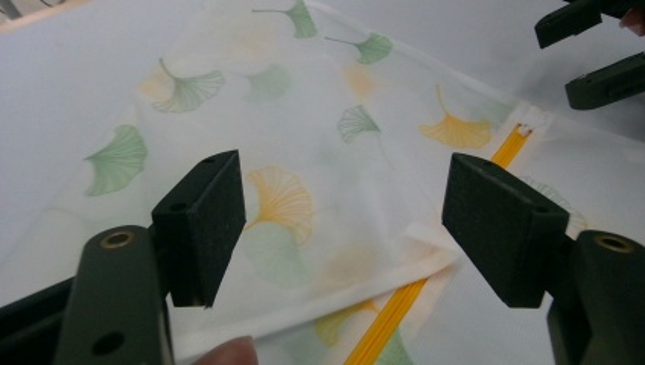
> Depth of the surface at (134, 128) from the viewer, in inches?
9.2
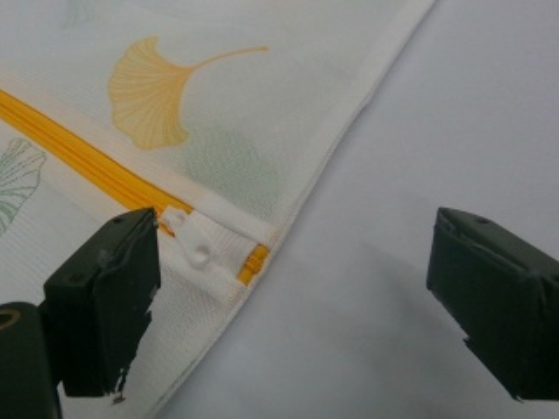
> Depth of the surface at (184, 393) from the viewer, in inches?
4.0
